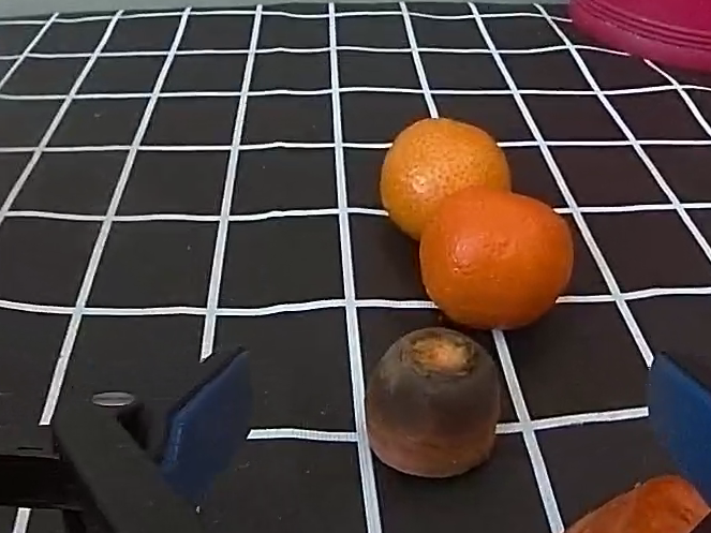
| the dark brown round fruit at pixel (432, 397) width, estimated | 28 mm. |
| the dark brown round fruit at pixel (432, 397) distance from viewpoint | 157 mm. |
